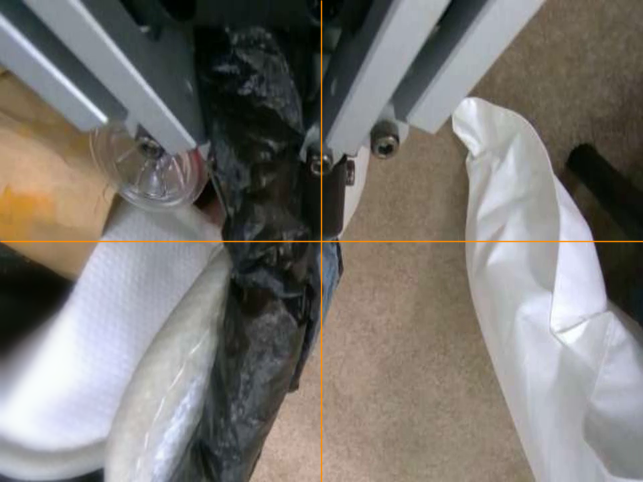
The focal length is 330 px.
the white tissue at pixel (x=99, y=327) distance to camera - 16 cm
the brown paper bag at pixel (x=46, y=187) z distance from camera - 16 cm
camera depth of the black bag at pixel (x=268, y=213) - 9 cm
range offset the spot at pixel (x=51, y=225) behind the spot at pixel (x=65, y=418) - 3 cm
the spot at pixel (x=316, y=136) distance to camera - 9 cm
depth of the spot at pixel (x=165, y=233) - 19 cm
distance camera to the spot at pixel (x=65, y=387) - 14 cm
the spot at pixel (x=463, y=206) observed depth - 42 cm
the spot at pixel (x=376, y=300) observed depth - 51 cm
